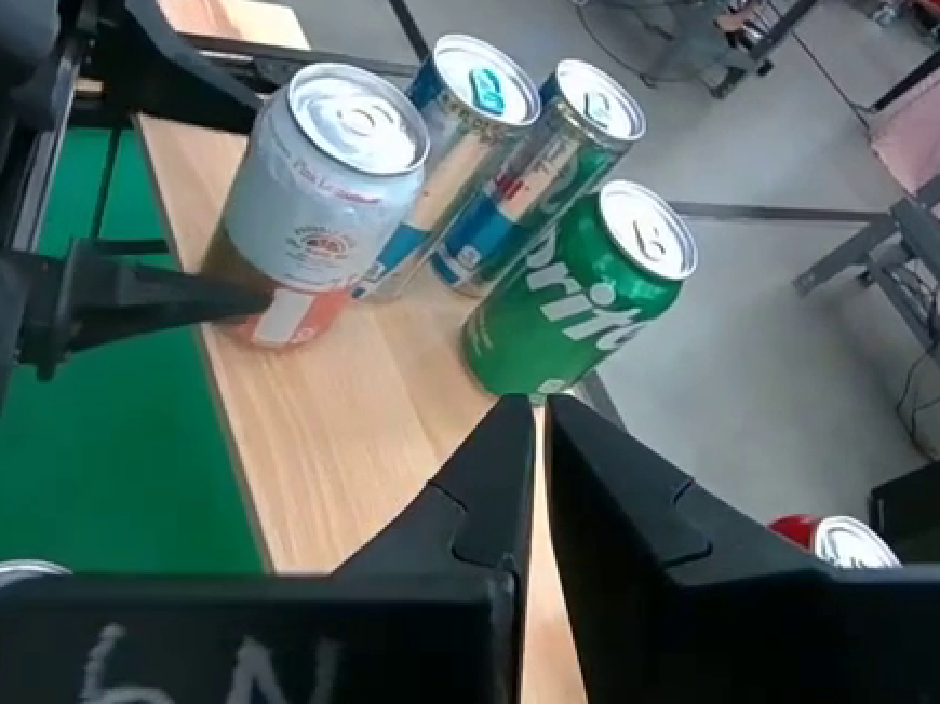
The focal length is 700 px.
Q: how wide the silver can at (x=327, y=182) is (centimeters)? Digits only.
A: 5.8
Q: Report the depth value at the silver can at (x=327, y=182). Report lengths in centimeters. Digits only.
A: 24.2
